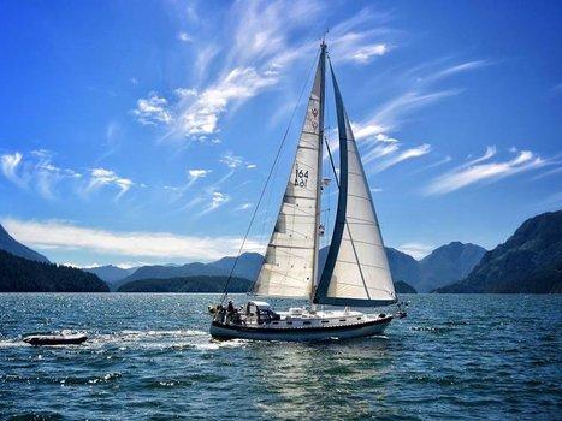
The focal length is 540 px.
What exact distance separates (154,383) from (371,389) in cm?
1175

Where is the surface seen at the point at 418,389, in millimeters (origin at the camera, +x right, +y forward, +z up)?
(7353, 28573, -9569)

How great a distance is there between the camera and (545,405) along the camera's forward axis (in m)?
24.3

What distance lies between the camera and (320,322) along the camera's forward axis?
45.3 meters

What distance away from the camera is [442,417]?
74.2ft

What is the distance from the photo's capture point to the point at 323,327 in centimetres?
4505

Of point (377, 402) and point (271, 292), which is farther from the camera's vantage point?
point (271, 292)

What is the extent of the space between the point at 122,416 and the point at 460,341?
38.9 meters

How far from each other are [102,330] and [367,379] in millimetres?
43787

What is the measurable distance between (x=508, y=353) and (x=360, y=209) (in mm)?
16759

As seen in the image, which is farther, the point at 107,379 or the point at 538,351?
the point at 538,351

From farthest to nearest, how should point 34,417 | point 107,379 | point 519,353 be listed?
point 519,353 → point 107,379 → point 34,417

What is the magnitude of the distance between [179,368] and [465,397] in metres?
17.7

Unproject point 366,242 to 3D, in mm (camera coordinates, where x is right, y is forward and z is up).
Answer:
(7464, 46692, -2782)

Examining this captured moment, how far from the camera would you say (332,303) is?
149 feet

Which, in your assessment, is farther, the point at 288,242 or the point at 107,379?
the point at 288,242

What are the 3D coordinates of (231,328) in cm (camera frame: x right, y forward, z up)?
(-427, 4700, -1031)

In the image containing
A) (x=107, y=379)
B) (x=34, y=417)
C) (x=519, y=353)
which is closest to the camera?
(x=34, y=417)

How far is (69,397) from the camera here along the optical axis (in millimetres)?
26240

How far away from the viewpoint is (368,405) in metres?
24.6

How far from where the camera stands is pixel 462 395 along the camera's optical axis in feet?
88.5

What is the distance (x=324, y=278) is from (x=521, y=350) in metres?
17.4

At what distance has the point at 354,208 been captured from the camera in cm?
4707
